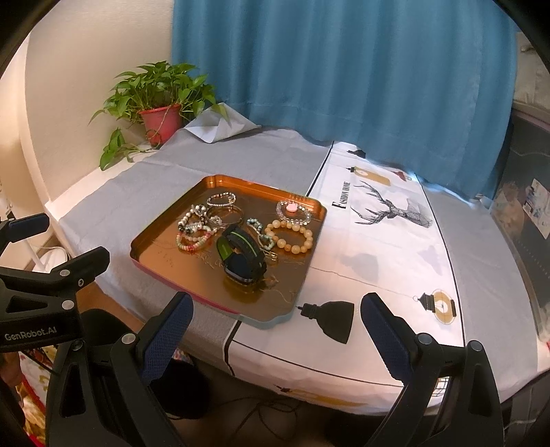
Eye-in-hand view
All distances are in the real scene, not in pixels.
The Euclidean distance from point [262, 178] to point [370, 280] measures 12.2 inches.
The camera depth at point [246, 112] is 26.6 inches.
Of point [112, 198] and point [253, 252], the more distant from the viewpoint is point [112, 198].
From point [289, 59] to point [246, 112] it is 10.0 inches.
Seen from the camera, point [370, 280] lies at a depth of 10.7 inches.
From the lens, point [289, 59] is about 20.6 inches away.
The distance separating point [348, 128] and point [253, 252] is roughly 23.8 inches.
